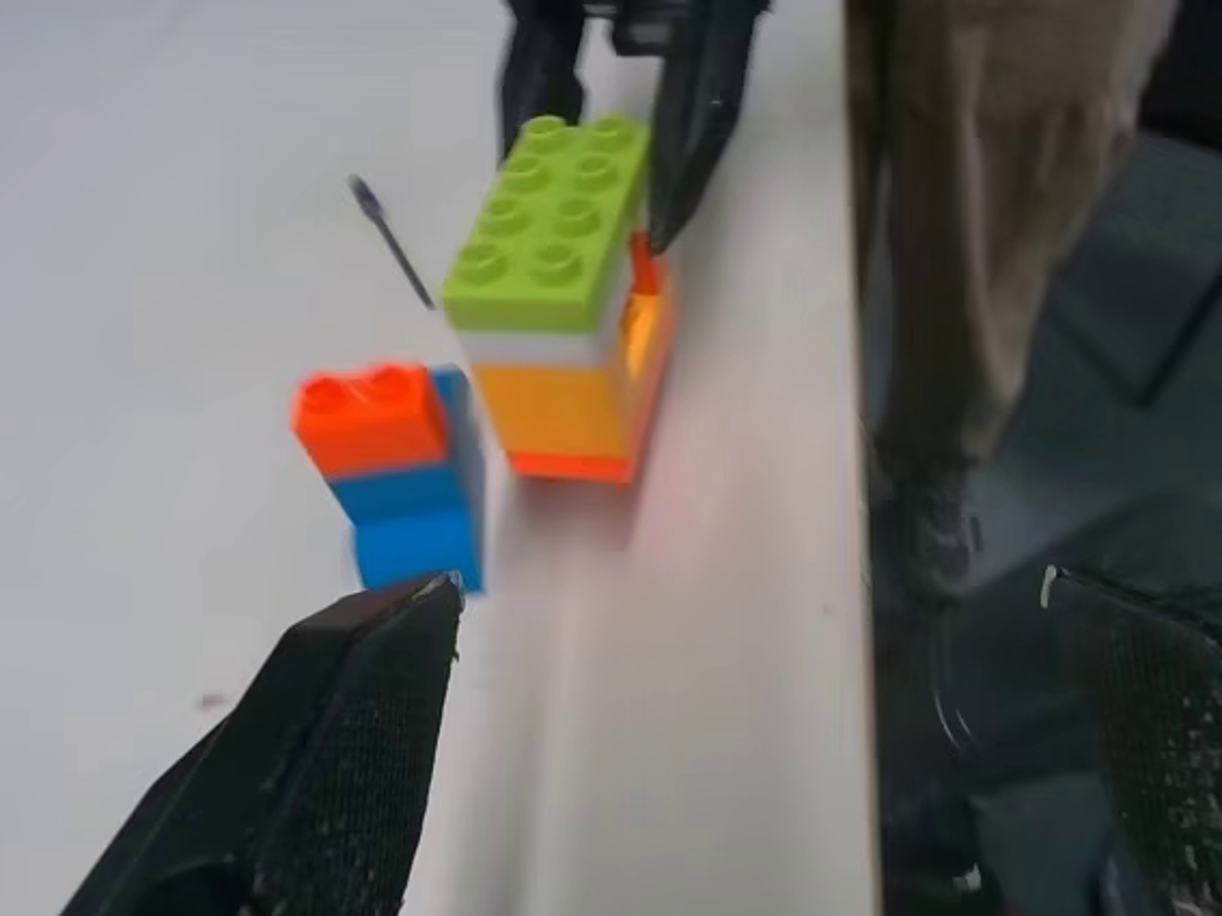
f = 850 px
| the orange brick at 367,421 max extent | 32 mm. |
| the orange brick at 367,421 width estimate | 22 mm. |
| camera range to the orange brick at 367,421 | 189 mm. |
